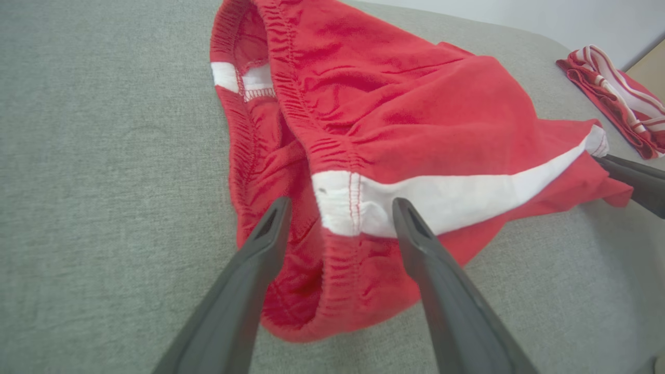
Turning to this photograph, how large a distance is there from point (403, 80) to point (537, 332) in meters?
0.184

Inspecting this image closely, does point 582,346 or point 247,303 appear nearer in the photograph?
point 247,303

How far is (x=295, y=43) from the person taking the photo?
154 mm

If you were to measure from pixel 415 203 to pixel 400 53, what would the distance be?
12.3 cm

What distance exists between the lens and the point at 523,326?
0.149 metres

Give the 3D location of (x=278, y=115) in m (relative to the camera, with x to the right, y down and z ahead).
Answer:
(-0.034, -0.050, 0.153)

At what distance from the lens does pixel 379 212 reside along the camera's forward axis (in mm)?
106

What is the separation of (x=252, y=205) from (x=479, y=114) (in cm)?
14.6

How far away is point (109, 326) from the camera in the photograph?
9.8 centimetres

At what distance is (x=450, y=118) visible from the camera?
0.145m

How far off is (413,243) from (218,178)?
0.352 feet

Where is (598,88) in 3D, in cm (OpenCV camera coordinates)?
(35.4, -14.6, 31.3)

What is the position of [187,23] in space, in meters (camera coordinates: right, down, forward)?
(-0.121, -0.144, 0.198)

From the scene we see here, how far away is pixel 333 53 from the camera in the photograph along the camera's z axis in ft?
0.540

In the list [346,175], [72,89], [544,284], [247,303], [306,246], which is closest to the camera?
[247,303]

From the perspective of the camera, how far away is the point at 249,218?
0.121 meters

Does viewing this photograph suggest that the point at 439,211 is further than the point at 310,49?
No

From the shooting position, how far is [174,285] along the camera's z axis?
0.362 feet

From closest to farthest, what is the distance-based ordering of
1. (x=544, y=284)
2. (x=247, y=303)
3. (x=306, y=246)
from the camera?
(x=247, y=303) < (x=306, y=246) < (x=544, y=284)

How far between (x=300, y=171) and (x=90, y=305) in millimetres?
112

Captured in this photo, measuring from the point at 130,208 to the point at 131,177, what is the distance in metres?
0.017

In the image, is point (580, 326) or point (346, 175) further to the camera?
point (580, 326)

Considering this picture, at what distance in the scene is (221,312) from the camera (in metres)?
0.061
